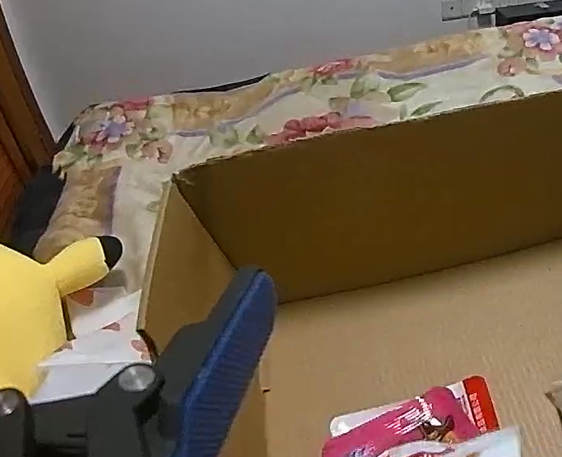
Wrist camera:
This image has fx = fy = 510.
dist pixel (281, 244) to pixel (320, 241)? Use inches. 1
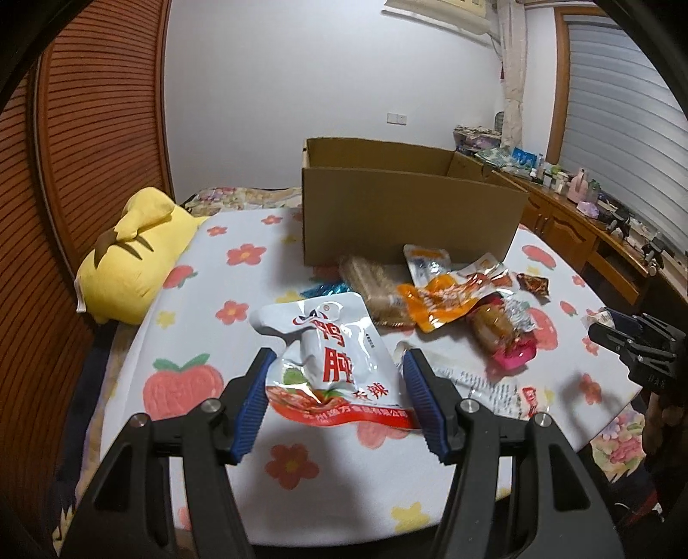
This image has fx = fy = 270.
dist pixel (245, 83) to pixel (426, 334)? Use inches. 83
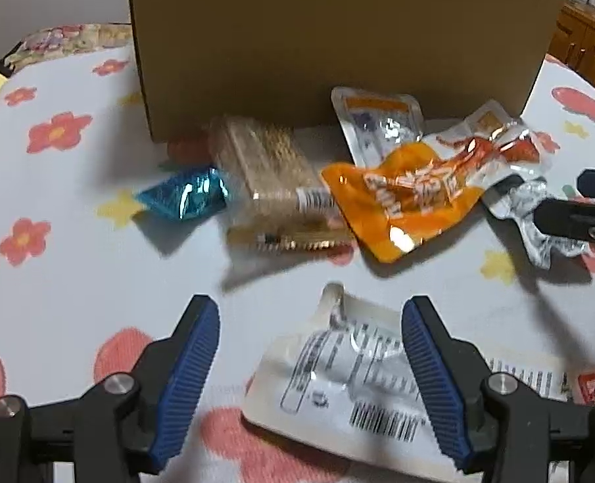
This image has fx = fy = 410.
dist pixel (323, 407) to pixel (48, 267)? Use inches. 6
